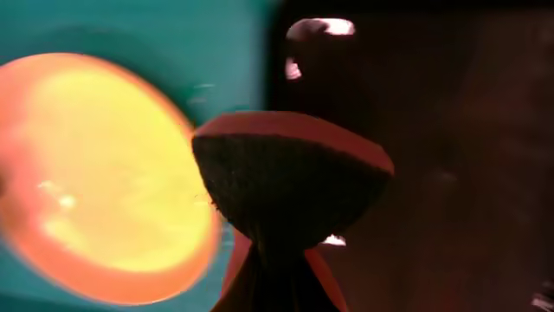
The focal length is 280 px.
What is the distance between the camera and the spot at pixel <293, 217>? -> roughly 0.072 m
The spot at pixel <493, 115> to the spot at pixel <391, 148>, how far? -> roughly 0.055 m
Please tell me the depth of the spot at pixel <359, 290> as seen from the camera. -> roughly 0.203 m
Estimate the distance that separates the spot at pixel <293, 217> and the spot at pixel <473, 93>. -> roughly 0.139 m
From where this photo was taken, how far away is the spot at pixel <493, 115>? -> roughly 0.152 m
